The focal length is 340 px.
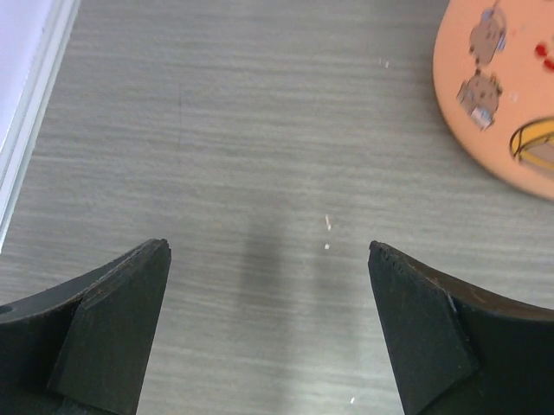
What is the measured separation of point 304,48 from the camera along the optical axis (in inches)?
11.39

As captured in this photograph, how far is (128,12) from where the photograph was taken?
30.9cm

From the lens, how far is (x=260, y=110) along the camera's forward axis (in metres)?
0.275

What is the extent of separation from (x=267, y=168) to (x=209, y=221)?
0.060 m

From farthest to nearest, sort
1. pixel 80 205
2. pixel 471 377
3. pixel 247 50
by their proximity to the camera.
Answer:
1. pixel 247 50
2. pixel 80 205
3. pixel 471 377

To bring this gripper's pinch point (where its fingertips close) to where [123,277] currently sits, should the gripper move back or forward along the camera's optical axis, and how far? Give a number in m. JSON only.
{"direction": "back", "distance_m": 0.047}

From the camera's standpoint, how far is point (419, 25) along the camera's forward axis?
290mm

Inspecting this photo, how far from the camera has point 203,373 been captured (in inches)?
8.83

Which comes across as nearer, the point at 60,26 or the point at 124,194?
the point at 124,194

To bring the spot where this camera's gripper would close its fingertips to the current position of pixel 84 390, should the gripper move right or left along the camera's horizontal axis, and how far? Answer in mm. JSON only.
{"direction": "left", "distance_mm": 44}

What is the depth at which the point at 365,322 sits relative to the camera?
229 millimetres

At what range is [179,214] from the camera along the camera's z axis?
10.02 inches

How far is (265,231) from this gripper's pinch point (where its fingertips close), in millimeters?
99

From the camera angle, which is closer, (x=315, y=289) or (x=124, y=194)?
(x=315, y=289)

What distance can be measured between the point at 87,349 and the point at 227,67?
25.6cm

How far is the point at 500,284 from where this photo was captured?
0.760 ft

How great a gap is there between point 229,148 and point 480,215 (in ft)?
0.636

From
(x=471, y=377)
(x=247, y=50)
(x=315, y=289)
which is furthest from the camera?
(x=247, y=50)

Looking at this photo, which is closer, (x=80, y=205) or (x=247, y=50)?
(x=80, y=205)

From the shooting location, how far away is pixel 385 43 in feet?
0.941

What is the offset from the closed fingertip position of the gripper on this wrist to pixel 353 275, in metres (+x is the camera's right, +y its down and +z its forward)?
(0.056, 0.028, 0.088)

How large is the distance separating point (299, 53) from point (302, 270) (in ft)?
0.599

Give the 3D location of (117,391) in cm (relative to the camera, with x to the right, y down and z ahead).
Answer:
(-4.7, 5.4, 9.9)

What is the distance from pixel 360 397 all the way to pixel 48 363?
0.657ft

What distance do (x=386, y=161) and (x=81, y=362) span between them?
0.763 feet

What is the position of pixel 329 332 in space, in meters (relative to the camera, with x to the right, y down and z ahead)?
(0.035, 0.083, 0.228)

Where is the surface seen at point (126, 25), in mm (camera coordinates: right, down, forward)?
(-137, -167, 305)
